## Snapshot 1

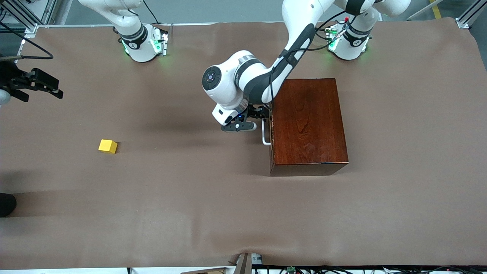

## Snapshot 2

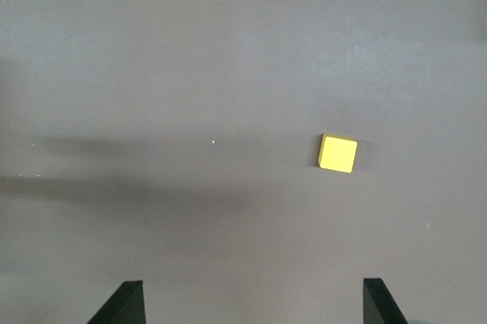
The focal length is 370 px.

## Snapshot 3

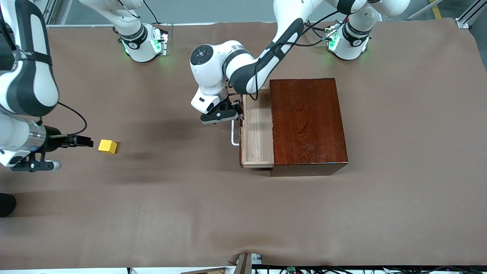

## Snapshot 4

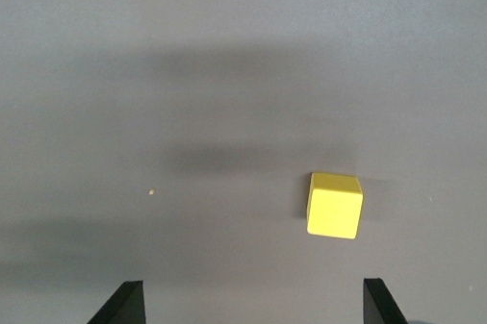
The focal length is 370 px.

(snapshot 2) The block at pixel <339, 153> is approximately 0.057 m in width.
